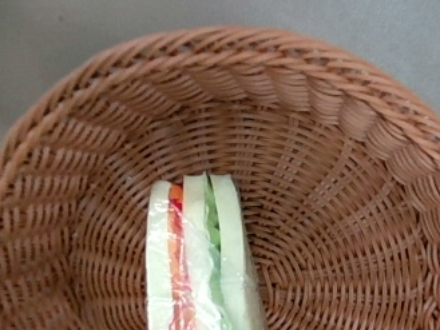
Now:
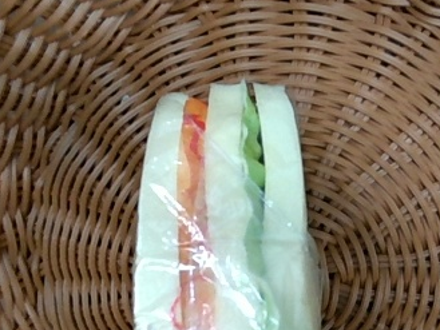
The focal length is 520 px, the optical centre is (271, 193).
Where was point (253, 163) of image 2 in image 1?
[213, 231]
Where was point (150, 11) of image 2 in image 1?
[140, 123]
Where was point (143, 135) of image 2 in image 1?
[143, 204]
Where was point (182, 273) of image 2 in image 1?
[175, 306]
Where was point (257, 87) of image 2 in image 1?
[213, 177]
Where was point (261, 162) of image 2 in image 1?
[218, 229]
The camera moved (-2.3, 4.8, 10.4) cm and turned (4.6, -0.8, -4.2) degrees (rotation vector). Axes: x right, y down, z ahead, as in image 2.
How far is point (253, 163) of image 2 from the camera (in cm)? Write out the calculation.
In image 1: (213, 231)
Lens distortion: small
Corrected for the turn = (213, 231) rotated by (-4.6, 0.8, 4.2) degrees = (216, 269)
Parallax in y = 269 - 163 = 106 px
Pixels from centre = 269 - 193 = 76 px
Depth = (focal length × move down - pixels from centre × move ahead) / parallax = (520 × 4.8 - 76 × 10.4) / 106 = (2496 - 790.4) / 106 = 1705.6 / 106 = 16.1 cm
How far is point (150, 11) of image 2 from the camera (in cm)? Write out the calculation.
In image 1: (140, 123)
Lens distortion: small
Corrected for the turn = (140, 123) rotated by (-4.6, 0.8, 4.2) degrees = (153, 156)
Parallax in y = 156 - 11 = 145 px
Pixels from centre = 156 - 193 = -37 px
Depth = (focal length × move down - pixels from centre × move ahead) / parallax = (520 × 4.8 - (-37) × 10.4) / 145 = (2496 - (-384.8)) / 145 = 2880.8 / 145 = 19.9 cm
